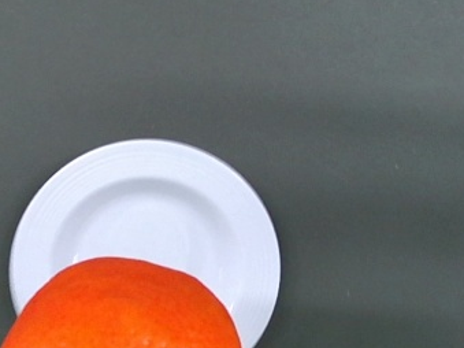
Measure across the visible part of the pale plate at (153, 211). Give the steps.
Physical span: about 21.2 cm
Opposite edges: (24, 214), (279, 261)
Apparent span = sqrt((279 - 24)^2 + (261 - 214)^2) = 259 px
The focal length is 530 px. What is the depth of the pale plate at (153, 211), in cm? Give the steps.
Distance from the camera = focal length * physical span / apparent span = 530 * 21.2 / 259 = 43.4 cm
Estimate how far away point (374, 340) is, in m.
0.487
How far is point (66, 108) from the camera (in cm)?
44.1
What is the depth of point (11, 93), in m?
0.437
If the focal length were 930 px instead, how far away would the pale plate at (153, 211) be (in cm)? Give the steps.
Distance from the camera = focal length * physical span / apparent span = 930 * 21.2 / 259 = 76.1 cm
